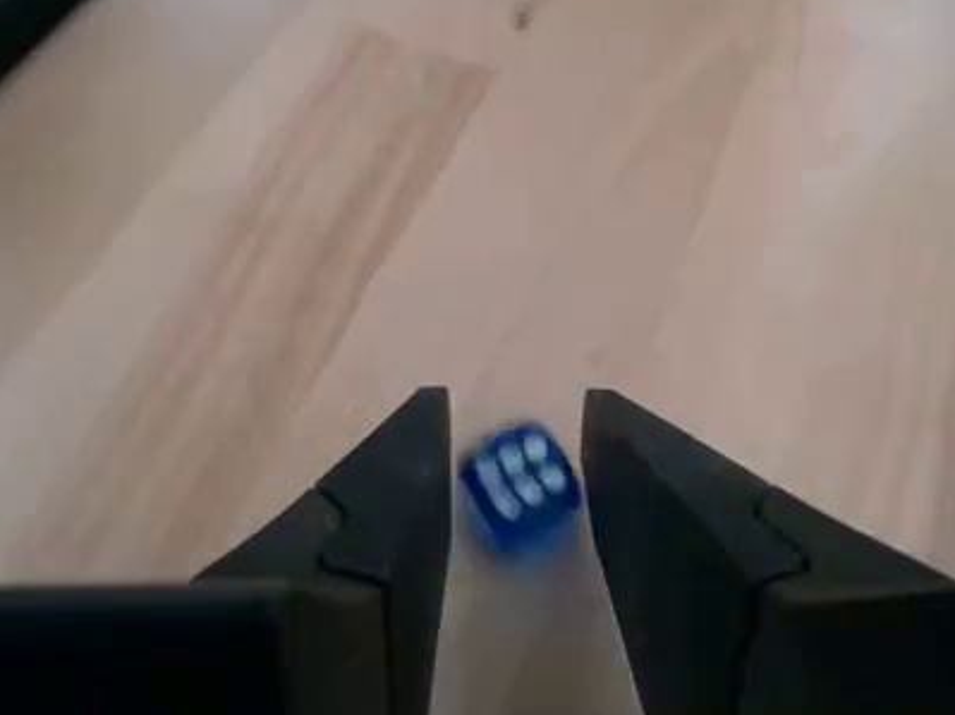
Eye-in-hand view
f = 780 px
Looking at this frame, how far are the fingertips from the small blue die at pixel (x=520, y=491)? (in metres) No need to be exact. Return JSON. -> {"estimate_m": 0.01}
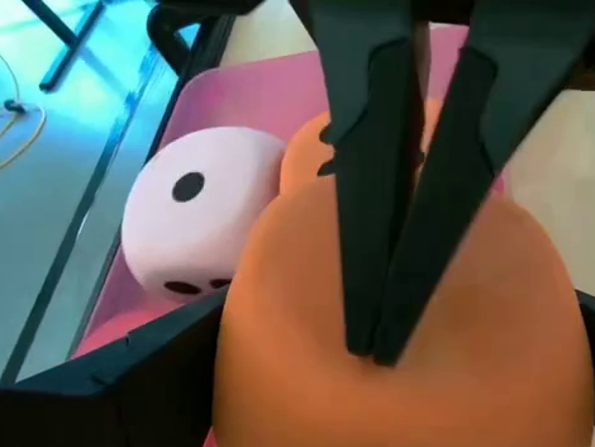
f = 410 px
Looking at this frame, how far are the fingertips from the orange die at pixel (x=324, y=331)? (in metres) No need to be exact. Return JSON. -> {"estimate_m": 0.04}
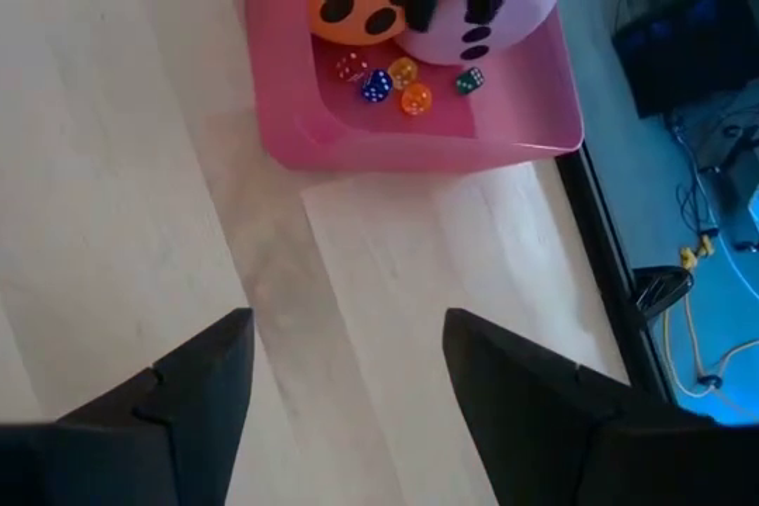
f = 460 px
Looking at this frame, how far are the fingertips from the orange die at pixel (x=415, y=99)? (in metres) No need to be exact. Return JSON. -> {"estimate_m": 0.22}
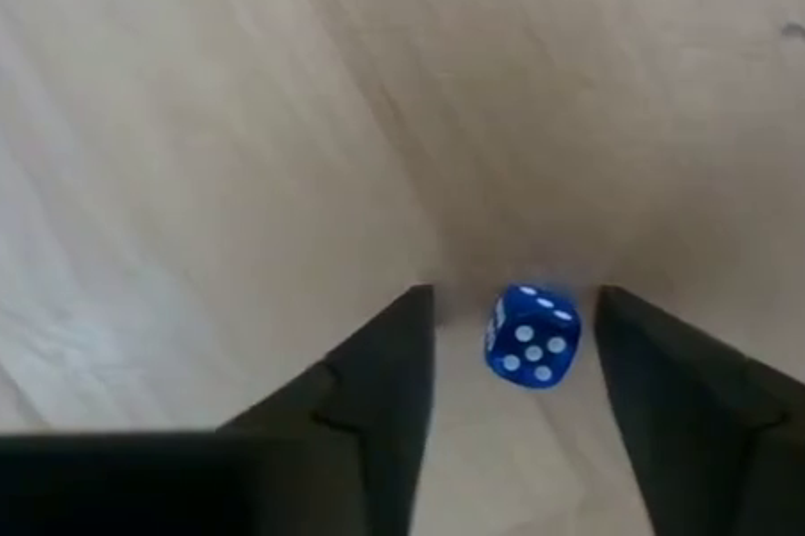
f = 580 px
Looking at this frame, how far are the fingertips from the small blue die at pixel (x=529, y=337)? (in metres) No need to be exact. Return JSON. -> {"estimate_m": 0.01}
